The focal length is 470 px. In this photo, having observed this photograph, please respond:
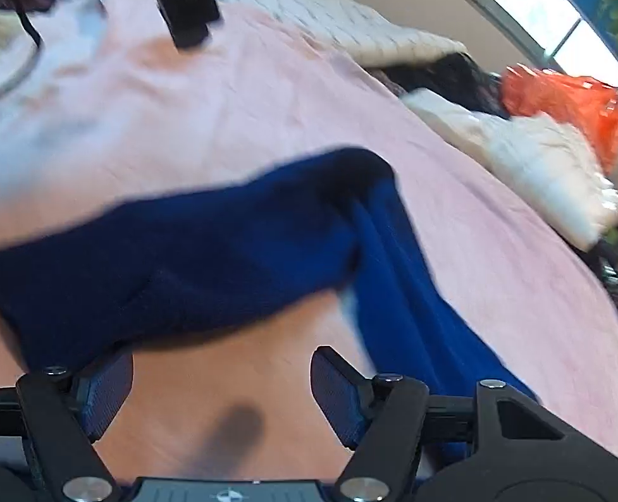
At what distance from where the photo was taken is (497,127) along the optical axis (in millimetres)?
810

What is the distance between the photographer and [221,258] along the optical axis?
0.669ft

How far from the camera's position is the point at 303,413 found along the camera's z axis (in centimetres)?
19.1

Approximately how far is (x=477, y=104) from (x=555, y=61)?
1.623 metres

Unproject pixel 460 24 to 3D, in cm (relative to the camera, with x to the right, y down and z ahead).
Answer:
(77.1, -106.9, 200.5)

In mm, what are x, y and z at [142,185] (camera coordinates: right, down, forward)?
(-84, -34, 228)

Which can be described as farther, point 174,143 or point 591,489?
point 174,143

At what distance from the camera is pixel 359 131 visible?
478 millimetres

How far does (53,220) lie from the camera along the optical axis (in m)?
0.178

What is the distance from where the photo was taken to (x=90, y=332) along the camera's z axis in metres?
0.153

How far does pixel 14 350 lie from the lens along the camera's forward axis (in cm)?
13.4

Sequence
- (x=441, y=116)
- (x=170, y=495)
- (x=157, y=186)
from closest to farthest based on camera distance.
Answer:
(x=170, y=495)
(x=157, y=186)
(x=441, y=116)

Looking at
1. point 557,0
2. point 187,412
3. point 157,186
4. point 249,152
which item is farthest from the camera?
point 557,0

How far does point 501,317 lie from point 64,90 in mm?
376

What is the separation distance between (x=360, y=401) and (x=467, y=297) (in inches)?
11.54

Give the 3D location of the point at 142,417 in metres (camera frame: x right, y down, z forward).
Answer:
(-0.056, 0.058, 0.148)

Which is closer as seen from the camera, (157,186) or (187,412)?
(187,412)

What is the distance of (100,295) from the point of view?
0.541ft

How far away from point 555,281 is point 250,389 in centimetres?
52.5

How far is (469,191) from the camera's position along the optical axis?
0.592m

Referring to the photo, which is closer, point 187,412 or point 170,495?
point 170,495

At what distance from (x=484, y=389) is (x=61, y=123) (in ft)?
0.758

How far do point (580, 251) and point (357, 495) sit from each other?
0.872 meters
